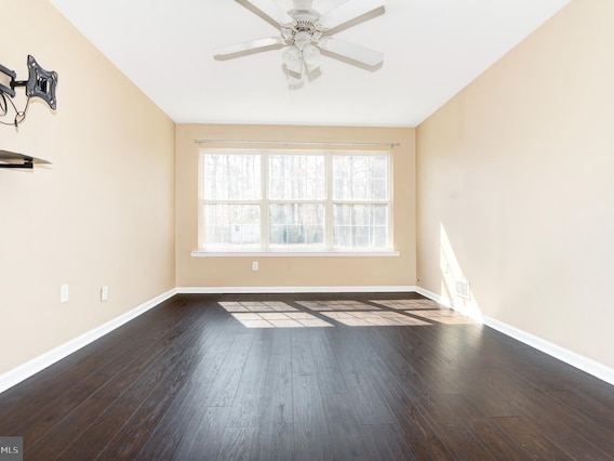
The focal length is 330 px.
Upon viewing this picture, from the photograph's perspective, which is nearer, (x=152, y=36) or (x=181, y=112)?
(x=152, y=36)

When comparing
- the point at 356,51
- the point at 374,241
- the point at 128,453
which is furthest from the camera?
the point at 374,241

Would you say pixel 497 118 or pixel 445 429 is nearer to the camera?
pixel 445 429

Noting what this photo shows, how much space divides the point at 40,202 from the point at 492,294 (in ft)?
12.6

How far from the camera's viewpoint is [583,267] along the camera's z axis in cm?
232

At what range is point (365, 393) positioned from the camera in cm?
196

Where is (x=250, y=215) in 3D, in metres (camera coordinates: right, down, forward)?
(-0.87, -0.22, 5.01)

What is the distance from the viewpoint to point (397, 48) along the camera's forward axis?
2901mm

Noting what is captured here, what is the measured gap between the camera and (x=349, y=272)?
16.6 ft

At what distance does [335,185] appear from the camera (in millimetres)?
5115

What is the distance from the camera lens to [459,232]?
388 centimetres

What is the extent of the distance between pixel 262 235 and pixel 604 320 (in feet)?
12.7

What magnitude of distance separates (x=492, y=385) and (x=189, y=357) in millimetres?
2047

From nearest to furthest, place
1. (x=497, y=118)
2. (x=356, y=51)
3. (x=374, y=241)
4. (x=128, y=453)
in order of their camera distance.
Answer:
(x=128, y=453) → (x=356, y=51) → (x=497, y=118) → (x=374, y=241)

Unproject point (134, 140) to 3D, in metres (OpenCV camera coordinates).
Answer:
(-1.88, -0.98, 3.56)

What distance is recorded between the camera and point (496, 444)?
5.01 feet

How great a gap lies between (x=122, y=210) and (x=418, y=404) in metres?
3.09

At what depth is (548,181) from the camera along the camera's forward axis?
2612 mm

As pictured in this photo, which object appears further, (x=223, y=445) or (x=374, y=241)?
(x=374, y=241)

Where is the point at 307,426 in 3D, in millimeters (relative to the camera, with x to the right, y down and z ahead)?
(0, 952, 1619)

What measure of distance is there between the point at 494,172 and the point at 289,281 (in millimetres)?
3004

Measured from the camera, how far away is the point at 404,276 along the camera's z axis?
515 cm

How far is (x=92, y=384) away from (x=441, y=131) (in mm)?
4416
